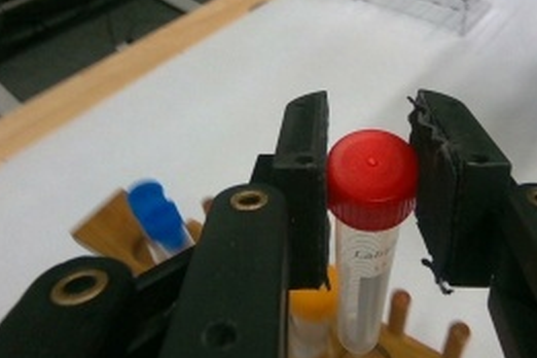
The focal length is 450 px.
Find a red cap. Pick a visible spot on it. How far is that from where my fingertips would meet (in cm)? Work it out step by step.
Where the fingertips would meet: at (367, 145), depth: about 11.4 cm
Red cap: at (373, 159), depth: about 9.4 cm
Forward = object depth - fingertip depth = 9.4 - 11.4 = -2.0 cm
Right of the fingertips: about 0.0 cm
Down from the fingertips: about 0.2 cm
Straight-line distance = sqrt(forward^2 + right^2 + down^2) = sqrt((-2.0)^2 + 0.0^2 + 0.2^2) = 2.0 cm
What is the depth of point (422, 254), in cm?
30.9
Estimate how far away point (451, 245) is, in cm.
7.8
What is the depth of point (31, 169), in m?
0.387
